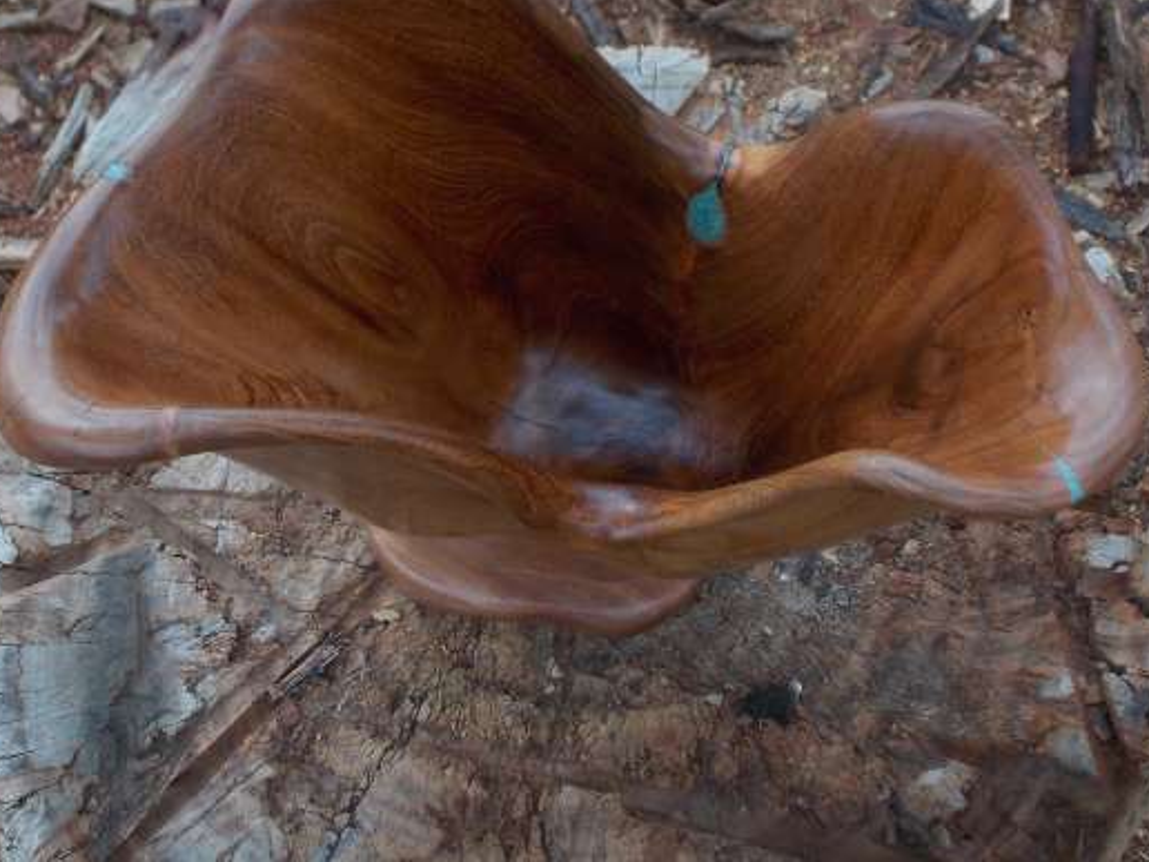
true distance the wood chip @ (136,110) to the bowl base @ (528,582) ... 33.5cm
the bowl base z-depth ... 56.6cm
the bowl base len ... 8.7cm
